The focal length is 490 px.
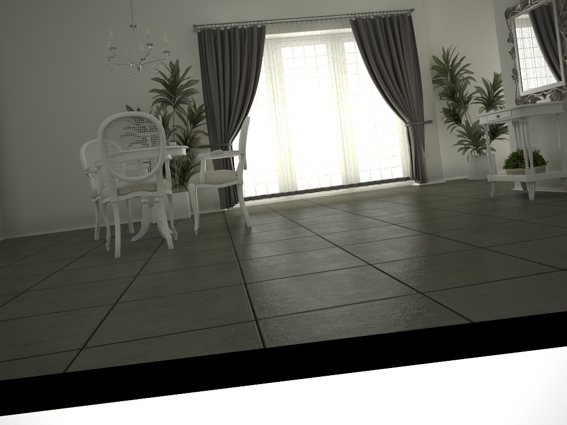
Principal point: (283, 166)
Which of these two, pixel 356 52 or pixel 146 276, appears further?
pixel 356 52

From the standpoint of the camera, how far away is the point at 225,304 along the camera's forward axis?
1.97m

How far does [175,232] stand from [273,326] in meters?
2.78

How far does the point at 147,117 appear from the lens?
3615 millimetres

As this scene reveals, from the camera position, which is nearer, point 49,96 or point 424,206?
point 424,206

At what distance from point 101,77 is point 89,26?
733 millimetres

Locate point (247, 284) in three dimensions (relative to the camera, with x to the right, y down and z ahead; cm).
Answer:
(-17, 55, 227)

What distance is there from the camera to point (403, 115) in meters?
7.19

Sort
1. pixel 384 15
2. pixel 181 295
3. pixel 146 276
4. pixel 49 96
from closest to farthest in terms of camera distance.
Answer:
pixel 181 295
pixel 146 276
pixel 49 96
pixel 384 15

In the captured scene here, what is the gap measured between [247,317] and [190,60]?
5824 mm

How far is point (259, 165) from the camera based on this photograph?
23.5 ft

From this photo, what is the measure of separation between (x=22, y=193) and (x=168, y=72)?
2611 millimetres

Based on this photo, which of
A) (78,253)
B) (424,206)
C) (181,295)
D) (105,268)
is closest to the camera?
(181,295)

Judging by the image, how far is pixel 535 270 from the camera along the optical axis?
6.30 ft

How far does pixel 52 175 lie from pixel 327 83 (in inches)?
162

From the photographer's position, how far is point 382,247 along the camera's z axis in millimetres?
2800

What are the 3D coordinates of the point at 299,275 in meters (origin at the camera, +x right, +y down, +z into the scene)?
(0.08, 0.52, 2.33)

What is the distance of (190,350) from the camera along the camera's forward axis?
1.49 metres

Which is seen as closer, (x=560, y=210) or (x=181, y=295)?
(x=181, y=295)

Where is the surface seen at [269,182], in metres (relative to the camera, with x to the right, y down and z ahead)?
(-0.20, 0.23, 7.10)

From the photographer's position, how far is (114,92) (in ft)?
22.6

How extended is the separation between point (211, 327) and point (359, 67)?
6222mm

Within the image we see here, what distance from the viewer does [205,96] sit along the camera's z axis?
692 centimetres
